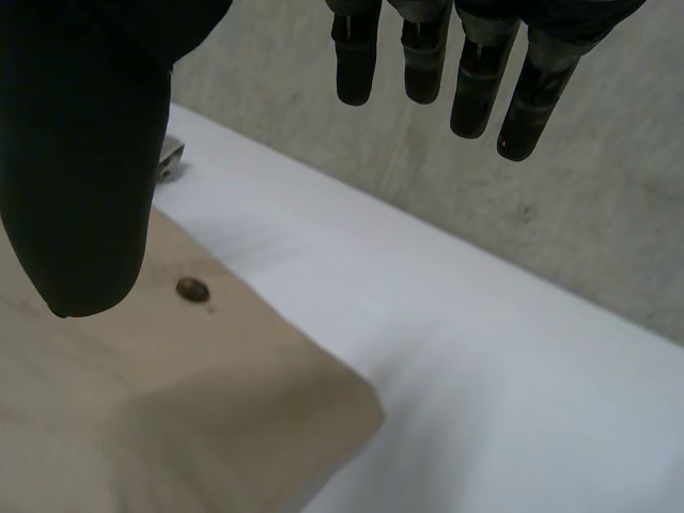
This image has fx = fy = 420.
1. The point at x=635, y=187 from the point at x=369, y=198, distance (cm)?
About 35.3 centimeters.
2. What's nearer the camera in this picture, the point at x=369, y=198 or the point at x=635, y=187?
The point at x=635, y=187 is closer.
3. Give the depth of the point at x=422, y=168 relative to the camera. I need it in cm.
It's about 63.2 centimeters away.
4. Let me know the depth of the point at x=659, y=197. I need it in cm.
48.1 centimeters, roughly.
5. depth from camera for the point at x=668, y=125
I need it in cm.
That's 46.1 centimeters.
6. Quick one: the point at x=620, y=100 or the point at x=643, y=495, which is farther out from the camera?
The point at x=620, y=100, it's more distant.
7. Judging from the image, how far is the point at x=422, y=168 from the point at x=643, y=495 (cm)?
About 46.3 centimeters apart.
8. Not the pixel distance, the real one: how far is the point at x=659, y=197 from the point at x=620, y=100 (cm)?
Around 12.0 centimeters.
